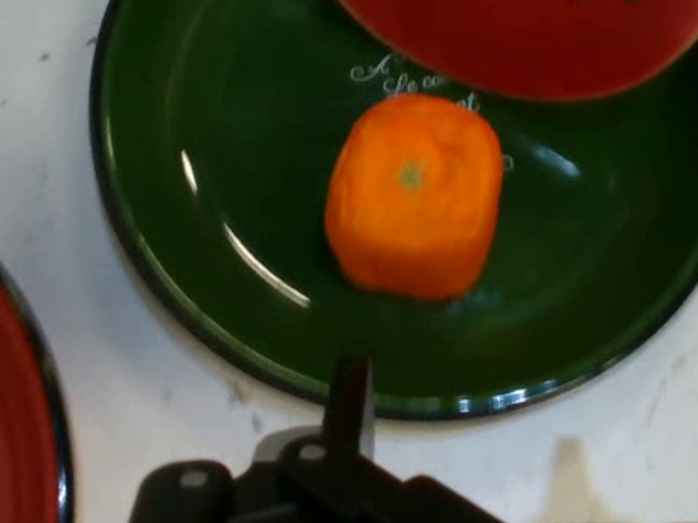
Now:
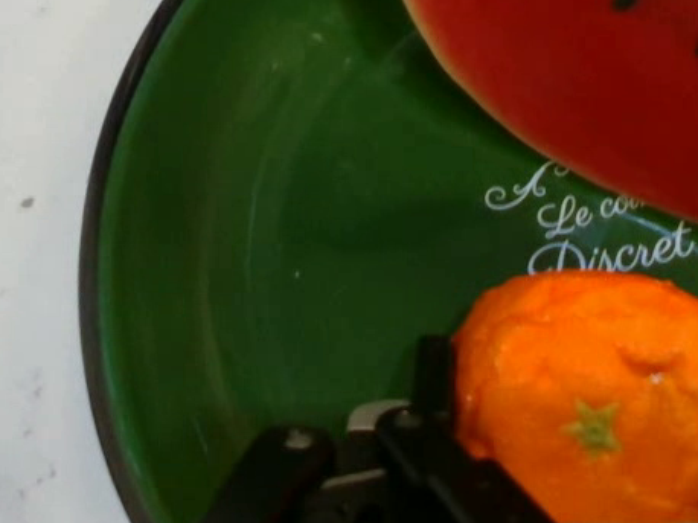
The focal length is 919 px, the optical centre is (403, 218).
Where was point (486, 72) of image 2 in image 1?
out of view
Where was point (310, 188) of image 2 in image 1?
[234, 59]
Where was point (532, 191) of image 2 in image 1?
[380, 70]
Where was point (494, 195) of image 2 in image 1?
[356, 72]
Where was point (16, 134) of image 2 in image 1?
[41, 15]
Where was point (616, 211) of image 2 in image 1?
[433, 84]
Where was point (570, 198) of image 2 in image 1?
[404, 75]
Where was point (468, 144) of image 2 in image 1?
[340, 40]
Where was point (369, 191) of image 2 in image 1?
[273, 64]
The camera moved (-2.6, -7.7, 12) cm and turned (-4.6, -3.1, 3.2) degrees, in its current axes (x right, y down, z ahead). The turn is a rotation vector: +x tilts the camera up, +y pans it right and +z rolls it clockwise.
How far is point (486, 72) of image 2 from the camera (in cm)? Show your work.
In image 1: out of view, so can't triangulate
Depth by eye ≈ 20.2 cm
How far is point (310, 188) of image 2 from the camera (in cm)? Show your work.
In image 1: (234, 59)
Lens distortion: small
Without the rotation = (234, 59) rotated by (4.6, 3.1, -3.2) degrees = (272, -8)
Parallax in y = -8 − 188 = -196 px
Pixels from centre = -8 − 218 = -226 px
Depth = (focal length × move down − pixels from centre × move ahead) / parallax = (919 × (-7.7) − (-226) × 12) / (-196) = (-7076.3 − (-2712)) / (-196) = -4364.3 / (-196) = 22.3 cm
